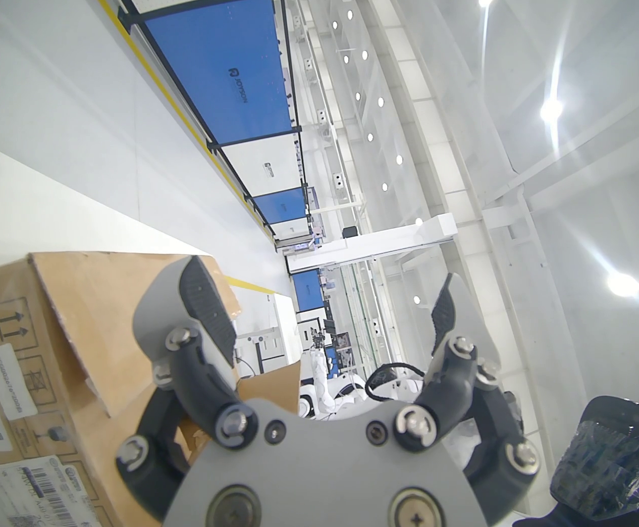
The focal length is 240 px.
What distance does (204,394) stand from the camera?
6.8 centimetres

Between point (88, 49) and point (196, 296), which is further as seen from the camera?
point (88, 49)

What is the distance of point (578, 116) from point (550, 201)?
4.357 feet

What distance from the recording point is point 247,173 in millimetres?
3505

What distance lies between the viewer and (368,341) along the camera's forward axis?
23.482 ft

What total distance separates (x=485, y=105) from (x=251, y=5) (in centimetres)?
468.4

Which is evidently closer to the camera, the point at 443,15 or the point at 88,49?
the point at 88,49

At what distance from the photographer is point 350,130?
7.30 meters

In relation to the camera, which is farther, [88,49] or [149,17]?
[149,17]

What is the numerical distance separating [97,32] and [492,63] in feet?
18.30

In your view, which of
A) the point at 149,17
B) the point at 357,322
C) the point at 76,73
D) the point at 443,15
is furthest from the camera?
the point at 357,322

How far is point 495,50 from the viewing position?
375.4 centimetres

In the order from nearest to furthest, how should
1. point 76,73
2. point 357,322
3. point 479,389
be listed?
point 479,389
point 76,73
point 357,322

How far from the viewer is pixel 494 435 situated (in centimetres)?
6.6

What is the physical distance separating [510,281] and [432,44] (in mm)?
5479

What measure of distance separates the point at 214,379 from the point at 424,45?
7.66 m

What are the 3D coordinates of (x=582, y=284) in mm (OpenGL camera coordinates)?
(4195, -350, -3447)

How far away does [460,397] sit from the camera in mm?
66

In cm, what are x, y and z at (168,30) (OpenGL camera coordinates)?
(-112.0, 171.3, -164.9)

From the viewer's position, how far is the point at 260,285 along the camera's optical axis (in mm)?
3938

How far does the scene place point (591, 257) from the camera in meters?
3.26

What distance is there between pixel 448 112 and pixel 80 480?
22.378ft

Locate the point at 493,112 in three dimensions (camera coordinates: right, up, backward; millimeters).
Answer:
(3229, 2808, -4160)
